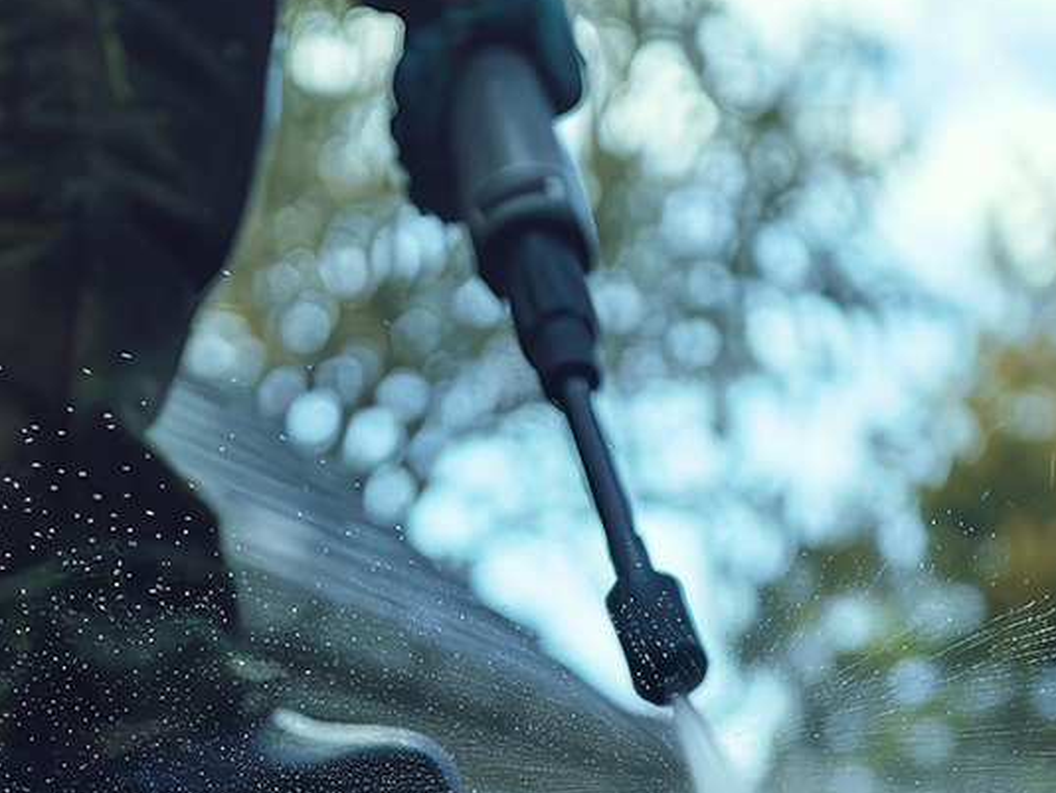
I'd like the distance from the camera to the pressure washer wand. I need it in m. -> 1.136 m
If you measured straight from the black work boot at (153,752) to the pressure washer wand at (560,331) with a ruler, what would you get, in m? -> 0.304 m
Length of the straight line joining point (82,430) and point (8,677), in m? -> 0.133 m
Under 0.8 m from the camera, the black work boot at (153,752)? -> no
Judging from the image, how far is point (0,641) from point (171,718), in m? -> 0.100 m
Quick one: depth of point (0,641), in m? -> 1.125 m
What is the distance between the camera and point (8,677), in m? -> 1.125 m
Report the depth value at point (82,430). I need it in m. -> 1.114 m
